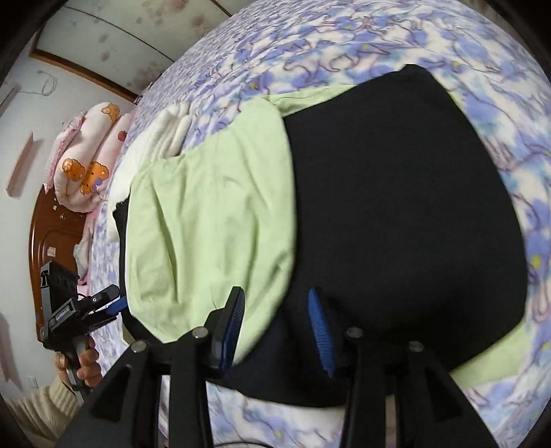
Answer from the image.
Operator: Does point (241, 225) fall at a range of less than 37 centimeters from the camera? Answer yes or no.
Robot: Yes
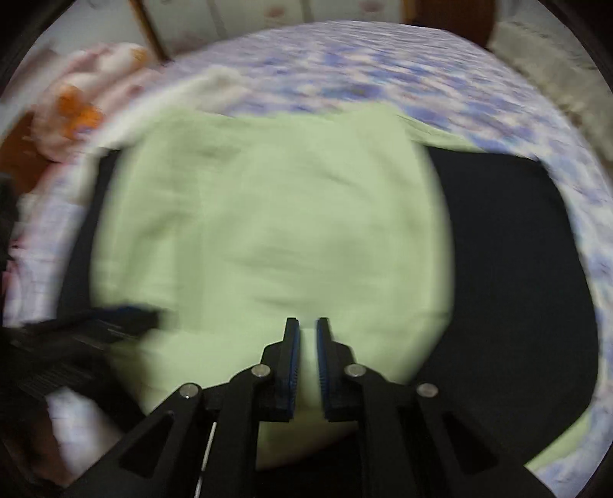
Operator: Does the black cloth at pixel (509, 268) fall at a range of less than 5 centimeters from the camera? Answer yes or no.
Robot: No
